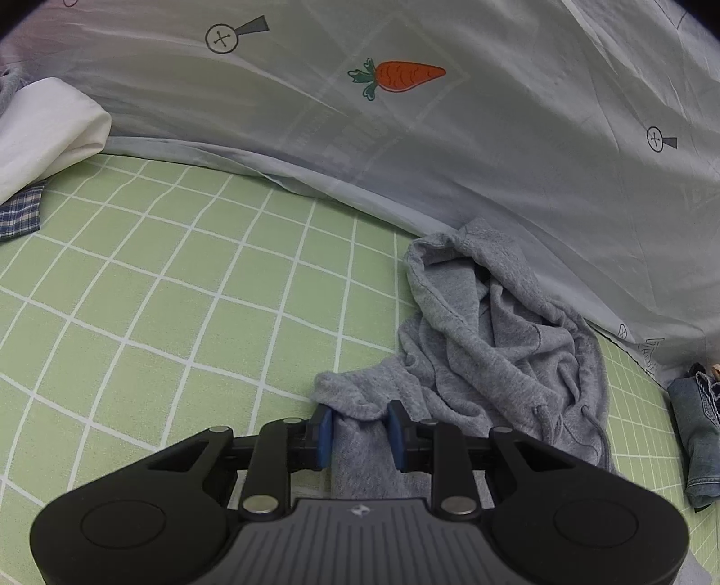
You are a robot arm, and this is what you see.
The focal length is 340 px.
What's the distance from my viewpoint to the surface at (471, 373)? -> 0.171 meters
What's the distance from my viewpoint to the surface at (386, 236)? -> 0.283 meters
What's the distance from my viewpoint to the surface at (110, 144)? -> 0.205 meters
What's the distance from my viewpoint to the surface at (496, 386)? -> 0.157 meters
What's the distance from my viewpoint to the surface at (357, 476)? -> 0.130 meters
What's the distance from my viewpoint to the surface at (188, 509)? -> 0.054 meters
